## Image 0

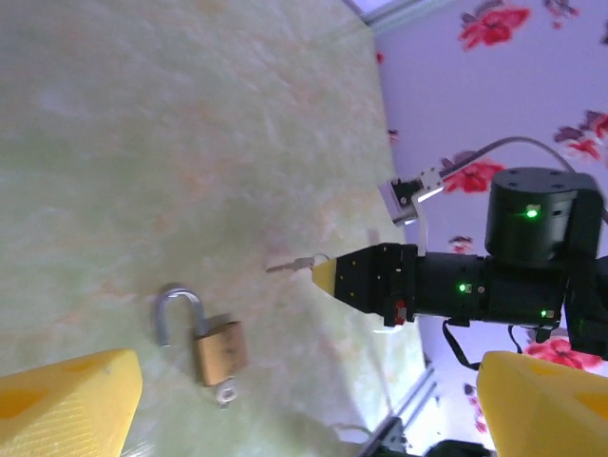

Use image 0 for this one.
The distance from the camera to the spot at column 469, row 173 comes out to 29 inches.
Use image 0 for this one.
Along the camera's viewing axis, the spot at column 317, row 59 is 22 inches out.
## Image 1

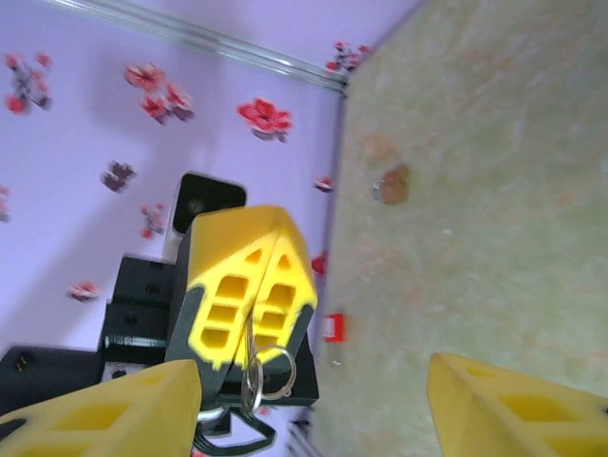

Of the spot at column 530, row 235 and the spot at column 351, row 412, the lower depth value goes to the spot at column 530, row 235.
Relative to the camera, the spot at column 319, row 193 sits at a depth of 32 inches.
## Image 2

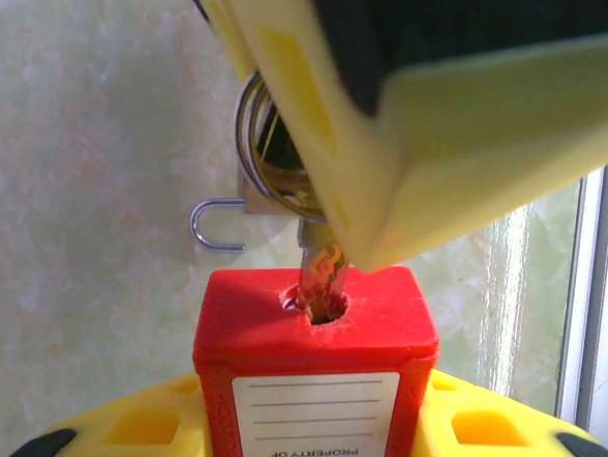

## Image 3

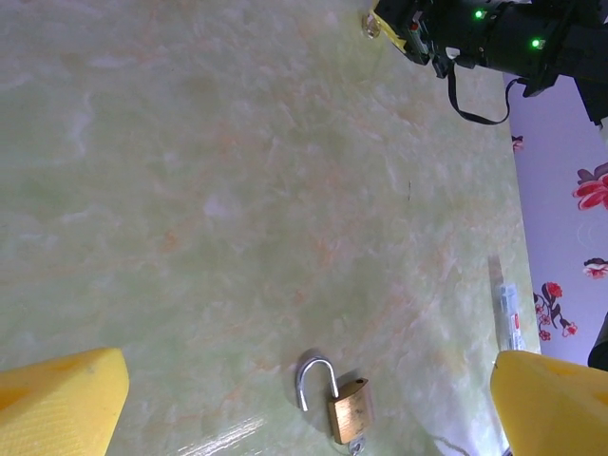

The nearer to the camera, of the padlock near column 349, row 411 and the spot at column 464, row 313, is the padlock near column 349, row 411.
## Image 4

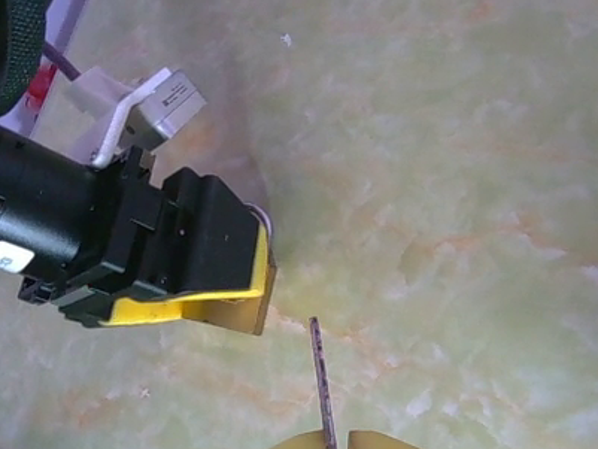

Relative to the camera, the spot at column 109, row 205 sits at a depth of 10 inches.
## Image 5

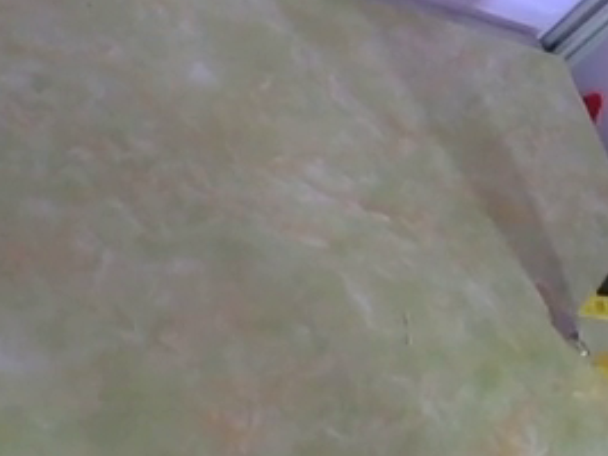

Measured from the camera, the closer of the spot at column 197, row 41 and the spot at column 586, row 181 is the spot at column 197, row 41.
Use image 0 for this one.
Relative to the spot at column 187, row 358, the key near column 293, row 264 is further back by 5 inches.
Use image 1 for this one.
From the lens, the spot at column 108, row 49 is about 27 inches away.
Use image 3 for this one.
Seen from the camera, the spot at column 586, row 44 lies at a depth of 11 inches.
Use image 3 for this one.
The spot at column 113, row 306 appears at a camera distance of 9 inches.
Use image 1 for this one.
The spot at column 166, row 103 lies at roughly 28 inches from the camera.
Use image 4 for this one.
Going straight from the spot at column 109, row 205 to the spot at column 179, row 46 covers 10 inches.
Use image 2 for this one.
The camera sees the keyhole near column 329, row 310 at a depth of 3 inches.
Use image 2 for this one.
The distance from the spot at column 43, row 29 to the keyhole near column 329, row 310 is 14 inches.
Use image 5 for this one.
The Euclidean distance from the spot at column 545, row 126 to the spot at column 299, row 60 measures 11 inches.
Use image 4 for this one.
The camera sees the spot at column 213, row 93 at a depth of 16 inches.
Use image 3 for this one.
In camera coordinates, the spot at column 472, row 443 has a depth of 19 inches.
